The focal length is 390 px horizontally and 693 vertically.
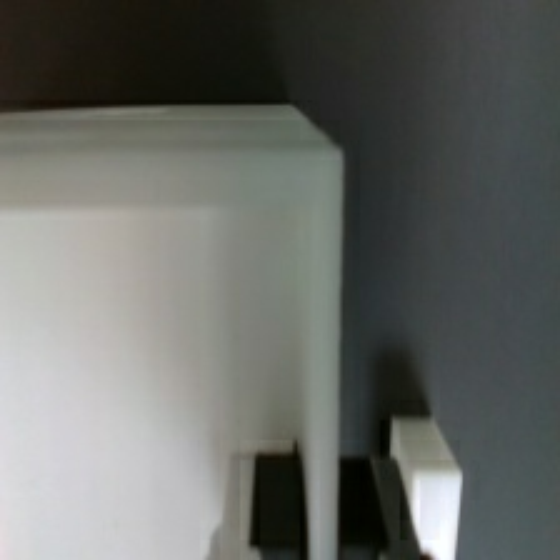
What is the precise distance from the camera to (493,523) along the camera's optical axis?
0.680ft

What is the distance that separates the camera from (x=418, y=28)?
6.72 inches

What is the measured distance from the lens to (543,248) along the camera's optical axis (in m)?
0.19

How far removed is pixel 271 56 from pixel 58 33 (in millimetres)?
89

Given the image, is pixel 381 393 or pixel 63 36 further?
pixel 381 393

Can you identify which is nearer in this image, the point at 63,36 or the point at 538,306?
the point at 63,36

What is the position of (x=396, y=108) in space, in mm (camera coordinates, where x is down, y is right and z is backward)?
(-42, 50, -176)

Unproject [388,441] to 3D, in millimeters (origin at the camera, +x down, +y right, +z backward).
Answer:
(46, 52, -196)

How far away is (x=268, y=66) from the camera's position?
171mm

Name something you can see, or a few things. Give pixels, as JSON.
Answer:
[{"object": "thin white wall", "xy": [321, 326]}]

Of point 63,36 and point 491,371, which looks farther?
point 491,371

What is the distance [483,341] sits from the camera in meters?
0.19

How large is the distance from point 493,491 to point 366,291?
94mm

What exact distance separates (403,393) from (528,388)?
64 millimetres

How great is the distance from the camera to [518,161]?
7.16 inches

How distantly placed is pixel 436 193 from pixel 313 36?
2.71 inches

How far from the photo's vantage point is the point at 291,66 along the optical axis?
172 millimetres

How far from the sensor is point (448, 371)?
194 millimetres
